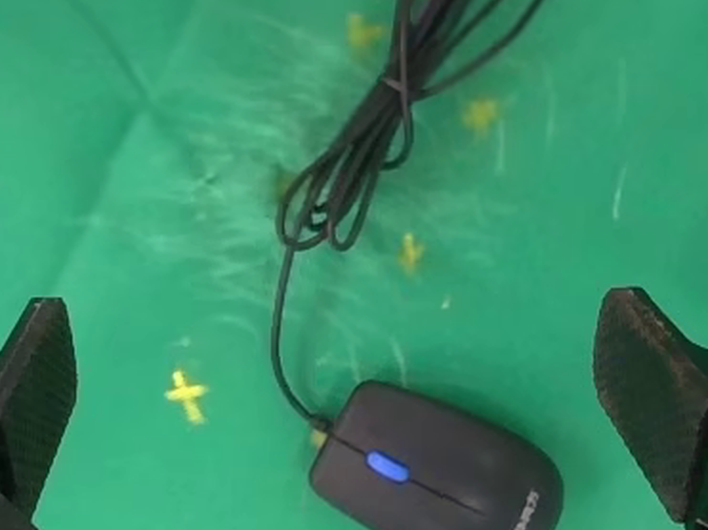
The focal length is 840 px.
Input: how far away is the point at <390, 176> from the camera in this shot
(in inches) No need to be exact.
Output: 12
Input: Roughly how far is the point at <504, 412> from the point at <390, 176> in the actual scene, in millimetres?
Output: 113
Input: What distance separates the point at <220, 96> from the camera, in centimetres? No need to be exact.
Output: 28
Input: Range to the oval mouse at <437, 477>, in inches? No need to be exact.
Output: 12
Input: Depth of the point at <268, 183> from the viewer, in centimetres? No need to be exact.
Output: 29
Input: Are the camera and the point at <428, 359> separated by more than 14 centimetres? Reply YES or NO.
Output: YES
